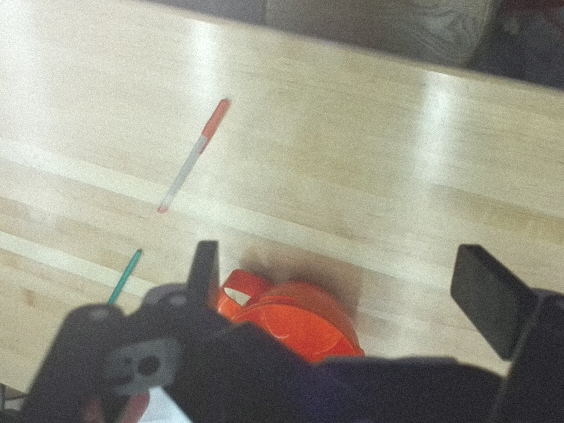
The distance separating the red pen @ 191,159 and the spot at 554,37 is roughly 1.110 m.
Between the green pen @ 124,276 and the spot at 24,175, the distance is 0.172 m.
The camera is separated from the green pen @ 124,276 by 0.529 m.
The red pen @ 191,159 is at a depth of 0.453 m.
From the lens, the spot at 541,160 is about 0.383 m away.
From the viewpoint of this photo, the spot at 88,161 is 0.482 m away.
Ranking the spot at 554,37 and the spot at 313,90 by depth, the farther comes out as the spot at 554,37.
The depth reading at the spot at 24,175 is 0.511 m.
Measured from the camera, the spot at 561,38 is 1.133 m away.
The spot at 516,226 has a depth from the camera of 0.407 m.
